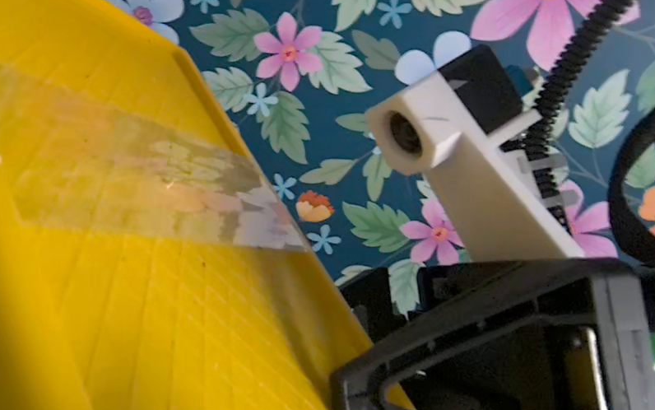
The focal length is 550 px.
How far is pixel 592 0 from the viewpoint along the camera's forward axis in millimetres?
558

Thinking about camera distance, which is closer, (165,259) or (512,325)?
(165,259)

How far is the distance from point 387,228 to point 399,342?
45.3 centimetres

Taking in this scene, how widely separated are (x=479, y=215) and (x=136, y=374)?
152 millimetres

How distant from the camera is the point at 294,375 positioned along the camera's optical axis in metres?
0.19

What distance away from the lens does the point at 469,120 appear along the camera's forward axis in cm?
23.3

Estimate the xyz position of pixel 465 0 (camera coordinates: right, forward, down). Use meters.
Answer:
(0.113, 0.556, -0.173)

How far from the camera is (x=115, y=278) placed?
0.456ft

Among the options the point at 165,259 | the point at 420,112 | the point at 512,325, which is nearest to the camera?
the point at 165,259

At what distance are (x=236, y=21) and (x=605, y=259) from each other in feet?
1.43

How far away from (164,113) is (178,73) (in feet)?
0.17

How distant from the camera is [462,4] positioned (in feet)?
1.83

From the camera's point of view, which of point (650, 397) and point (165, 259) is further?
point (650, 397)

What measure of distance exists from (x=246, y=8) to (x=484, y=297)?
43.4 cm

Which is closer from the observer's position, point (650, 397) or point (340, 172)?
point (650, 397)

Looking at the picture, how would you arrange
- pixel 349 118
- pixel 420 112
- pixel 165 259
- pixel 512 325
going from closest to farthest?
1. pixel 165 259
2. pixel 512 325
3. pixel 420 112
4. pixel 349 118

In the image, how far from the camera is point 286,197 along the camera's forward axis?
0.62 meters

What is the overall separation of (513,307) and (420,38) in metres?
0.42

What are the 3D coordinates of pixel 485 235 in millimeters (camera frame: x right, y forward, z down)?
(55, 241, 10)

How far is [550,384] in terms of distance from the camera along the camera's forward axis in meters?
0.19

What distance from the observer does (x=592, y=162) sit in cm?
59.9

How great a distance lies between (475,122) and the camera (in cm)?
23.4

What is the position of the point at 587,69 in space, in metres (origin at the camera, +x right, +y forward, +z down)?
(0.209, 0.574, -0.112)
